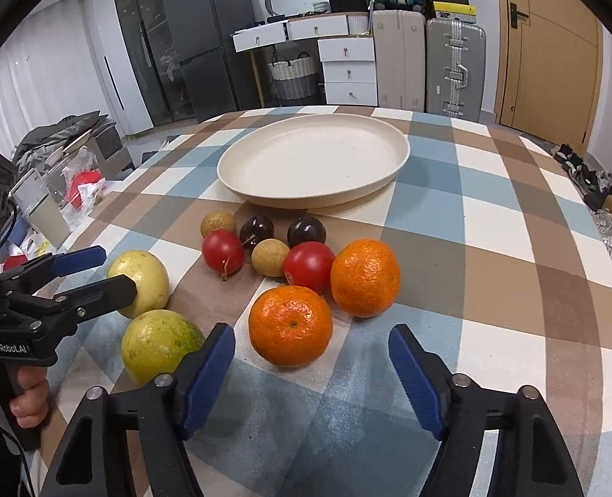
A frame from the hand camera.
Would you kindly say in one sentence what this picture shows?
It shows grippers near a group of colourful round fruits and an empty plate on a checked tablecloth in a room.
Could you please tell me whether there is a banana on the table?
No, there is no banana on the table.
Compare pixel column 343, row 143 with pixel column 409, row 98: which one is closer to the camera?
Pixel column 343, row 143.
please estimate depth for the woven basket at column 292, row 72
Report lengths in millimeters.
About 1763 millimeters.
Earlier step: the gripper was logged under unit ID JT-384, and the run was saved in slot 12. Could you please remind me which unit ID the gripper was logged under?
The gripper was logged under unit ID JT-384.
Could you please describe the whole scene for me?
Several round fruits in orange, red, green, brown and dark colours sit on a checked tablecloth, in front of an empty white plate. Black gripper jaws with blue pads reach in from the bottom, and another similar gripper is at the left with part of a hand below it. In the background there are suitcases, a white set of drawers, a basket and a wooden door.
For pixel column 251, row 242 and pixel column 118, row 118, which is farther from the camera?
Pixel column 118, row 118.
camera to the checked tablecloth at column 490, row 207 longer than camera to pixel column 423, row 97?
No.
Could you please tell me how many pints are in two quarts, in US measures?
Four pints
